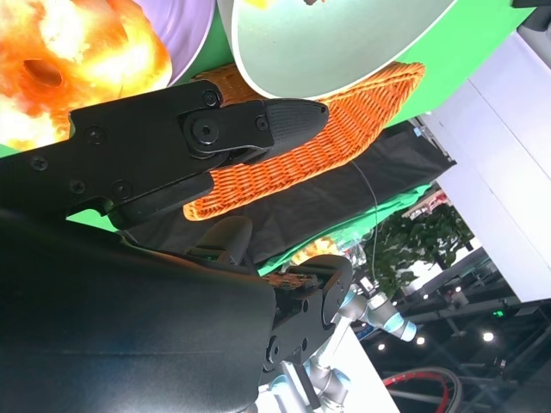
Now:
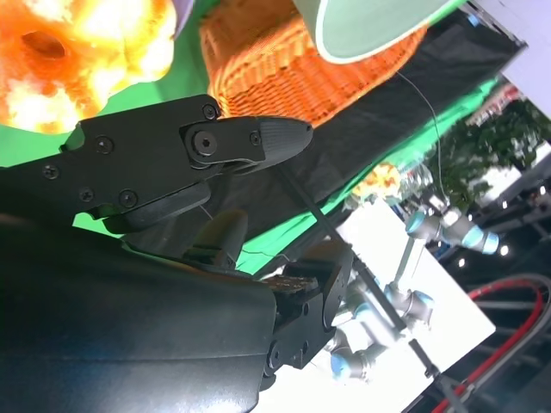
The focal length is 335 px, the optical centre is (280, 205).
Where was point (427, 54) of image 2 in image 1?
[377, 150]
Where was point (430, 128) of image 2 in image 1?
[371, 214]
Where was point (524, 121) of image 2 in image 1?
[449, 224]
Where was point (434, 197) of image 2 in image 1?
[365, 278]
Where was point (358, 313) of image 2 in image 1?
[275, 385]
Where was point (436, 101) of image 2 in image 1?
[379, 193]
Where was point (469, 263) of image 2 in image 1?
[388, 348]
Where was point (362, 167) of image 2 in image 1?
[305, 237]
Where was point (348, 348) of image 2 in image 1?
out of view
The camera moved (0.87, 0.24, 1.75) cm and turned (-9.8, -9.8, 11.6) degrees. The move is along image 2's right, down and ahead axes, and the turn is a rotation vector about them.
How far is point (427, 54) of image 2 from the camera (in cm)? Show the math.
Same point in image 1: (377, 150)
Lens distortion: small
Without the rotation = (377, 150) rotated by (9.8, 9.8, -11.6) degrees = (428, 56)
Shift in y = 56 - 54 = 2 px, too small to triangulate
Depth ~ 102.6 cm
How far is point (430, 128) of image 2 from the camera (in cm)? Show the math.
Same point in image 1: (371, 214)
Lens distortion: small
Without the rotation = (371, 214) rotated by (9.8, 9.8, -11.6) degrees = (432, 129)
Shift in x = 432 - 430 = 2 px, too small to triangulate
Depth ~ 102.0 cm
